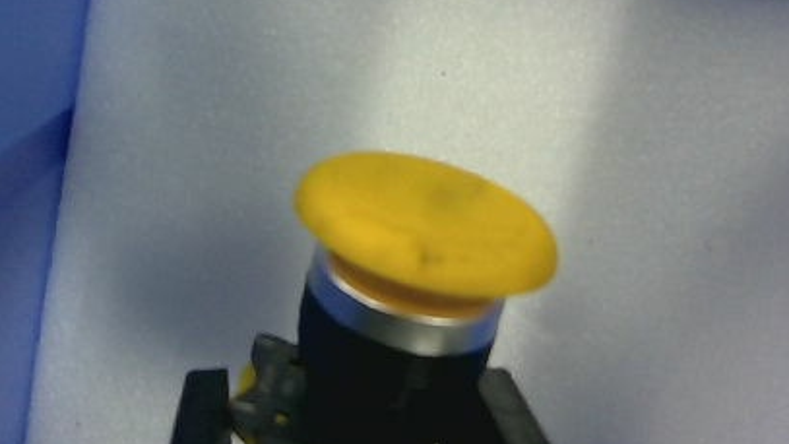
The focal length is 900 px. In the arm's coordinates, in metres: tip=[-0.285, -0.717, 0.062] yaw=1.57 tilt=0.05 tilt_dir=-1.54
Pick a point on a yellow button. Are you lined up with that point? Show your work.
Yellow button: pixel (417, 231)
Spot straight below the gripper: (347, 421)
Gap right in the picture: about 0.010 m
Gap up in the picture: about 0.039 m
Picture right, in the arm's axes = (cos(yaw), sin(yaw)) = (cos(1.57), sin(1.57)) = (0.001, 1.000)
Picture up, in the arm's axes = (-sin(yaw), cos(yaw)) = (-1.000, 0.001)
Move = gap right * picture right + gap up * picture up = 0.010 * (0.001, 1.000) + 0.039 * (-1.000, 0.001) = (-0.039, 0.010) m
Goal = tip + move = (-0.285, -0.717) + (-0.039, 0.010) = (-0.324, -0.707) m
Length of the move = sqrt((-0.039)^2 + 0.010^2) = 0.040 m
Lined up (within 0.02 m)? 0.040 >= 0.02, so no
